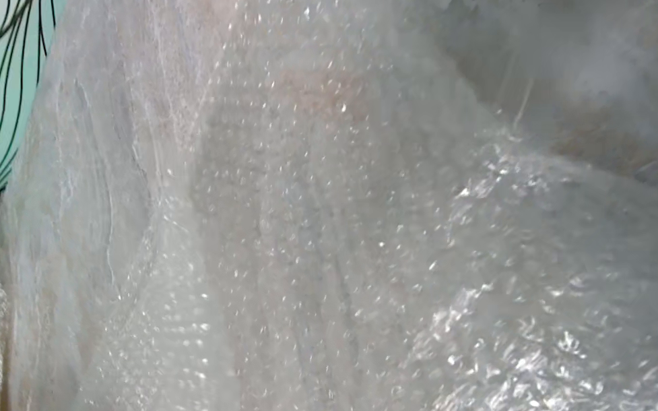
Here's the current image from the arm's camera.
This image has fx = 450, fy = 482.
the spot at (636, 298) distance from lens	13.1 centimetres.
closer to viewer the spot at (304, 281) vs the spot at (141, 189)	The spot at (304, 281).
further back: the spot at (456, 108) or the spot at (166, 314)	The spot at (166, 314).
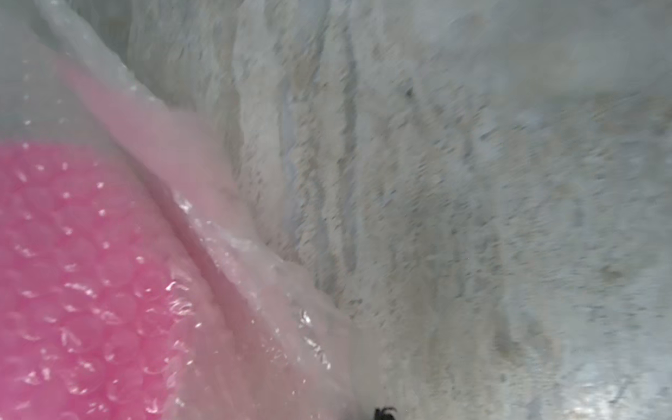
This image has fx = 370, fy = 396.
the spot at (319, 274) distance from lens	15.4 centimetres.
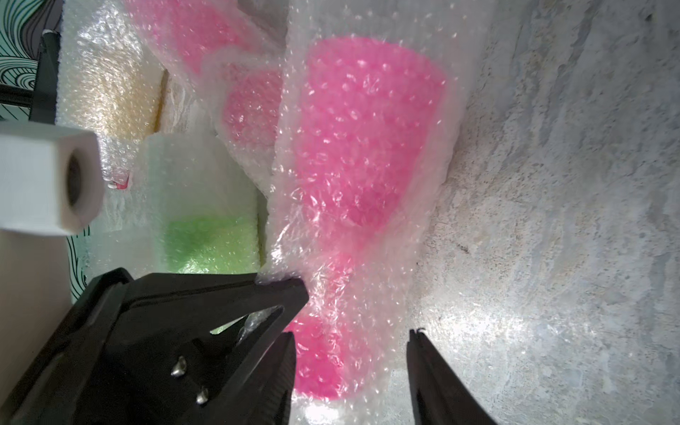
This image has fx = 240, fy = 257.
the spot at (326, 378) distance from lens	14.6 centimetres.
